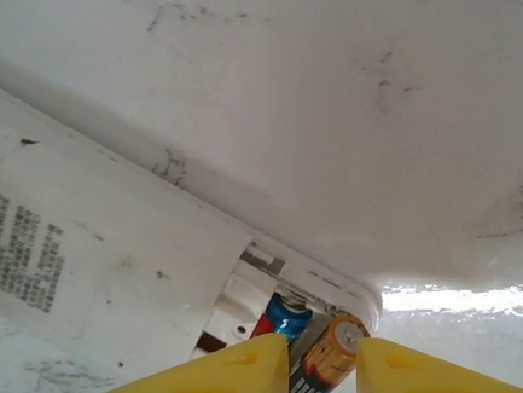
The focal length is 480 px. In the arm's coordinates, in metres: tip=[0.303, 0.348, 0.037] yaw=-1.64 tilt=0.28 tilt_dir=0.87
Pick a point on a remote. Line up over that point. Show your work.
Remote: at (79, 232)
Where the gripper would land: (335, 327)
Gap right in the picture ≈ -0.059 m
Gap up in the picture ≈ 0.018 m
Picture right, in the arm's axes = (cos(yaw), sin(yaw)) = (cos(-1.64), sin(-1.64)) = (-0.069, -0.998)
Picture up, in the arm's axes = (-sin(yaw), cos(yaw)) = (0.998, -0.069)
Move = gap right × picture right + gap up × picture up = -0.059 × (-0.069, -0.998) + 0.018 × (0.998, -0.069) = (0.022, 0.058) m
Target = tip + move = (0.303, 0.348) + (0.022, 0.058) = (0.325, 0.406) m
Length of the move = √(0.022² + 0.058²) = 0.062 m
Already lined up (within 0.02 m)? 0.062 ≥ 0.02, so no
